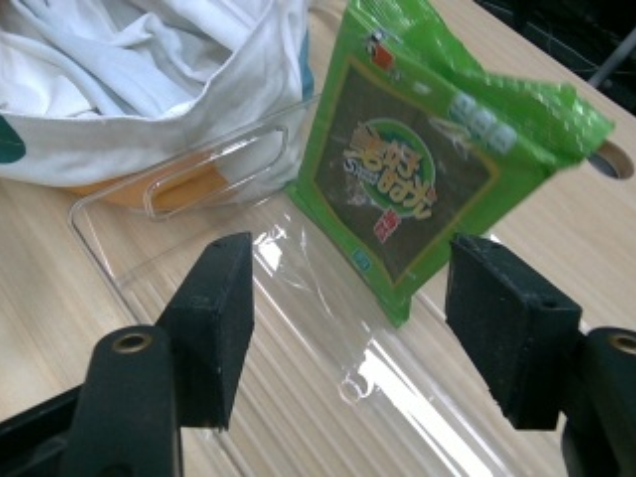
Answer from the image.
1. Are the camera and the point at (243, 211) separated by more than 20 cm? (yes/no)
yes
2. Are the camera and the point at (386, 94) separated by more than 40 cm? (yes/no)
no
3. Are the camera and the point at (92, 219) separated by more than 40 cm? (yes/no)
no
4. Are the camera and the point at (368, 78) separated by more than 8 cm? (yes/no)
yes
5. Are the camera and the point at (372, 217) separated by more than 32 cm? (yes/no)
no
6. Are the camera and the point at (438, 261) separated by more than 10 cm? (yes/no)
yes
